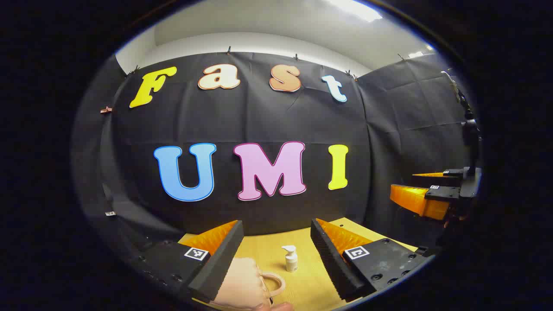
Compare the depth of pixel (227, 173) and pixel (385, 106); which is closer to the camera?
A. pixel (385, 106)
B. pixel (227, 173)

B.

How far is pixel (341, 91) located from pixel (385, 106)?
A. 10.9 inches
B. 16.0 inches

B.

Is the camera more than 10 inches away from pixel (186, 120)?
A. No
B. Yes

B.

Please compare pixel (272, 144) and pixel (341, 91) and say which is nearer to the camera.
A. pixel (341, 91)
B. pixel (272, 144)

B.

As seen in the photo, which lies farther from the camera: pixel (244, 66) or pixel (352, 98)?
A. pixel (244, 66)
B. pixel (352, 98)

B.

